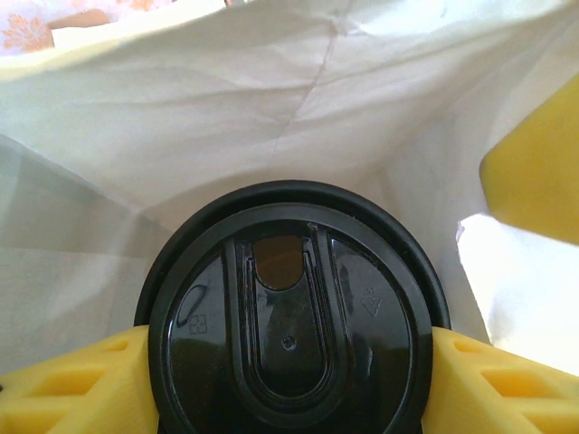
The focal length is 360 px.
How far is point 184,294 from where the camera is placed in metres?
0.086

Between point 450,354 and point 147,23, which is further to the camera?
point 147,23

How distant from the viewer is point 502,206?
7.6cm

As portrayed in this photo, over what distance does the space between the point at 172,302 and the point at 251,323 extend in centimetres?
2.0

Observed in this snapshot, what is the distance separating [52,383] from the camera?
70 millimetres

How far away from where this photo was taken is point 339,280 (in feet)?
0.288

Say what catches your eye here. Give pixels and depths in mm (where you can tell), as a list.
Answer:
- takeout coffee (289, 334): 86 mm
- paper bag (271, 108)

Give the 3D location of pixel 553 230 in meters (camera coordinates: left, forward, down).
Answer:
(-0.048, 0.064, 0.002)

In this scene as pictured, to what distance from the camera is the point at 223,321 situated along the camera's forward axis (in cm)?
8.5

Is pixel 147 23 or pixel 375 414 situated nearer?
pixel 375 414

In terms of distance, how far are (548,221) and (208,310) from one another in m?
0.073

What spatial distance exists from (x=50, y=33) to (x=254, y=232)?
0.472 meters

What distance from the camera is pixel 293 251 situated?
9.0cm

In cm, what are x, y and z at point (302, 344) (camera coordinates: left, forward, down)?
(-0.4, 8.5, 3.0)

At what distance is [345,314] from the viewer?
86 mm

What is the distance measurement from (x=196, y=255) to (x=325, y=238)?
3.2 cm

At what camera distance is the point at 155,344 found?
0.282 ft
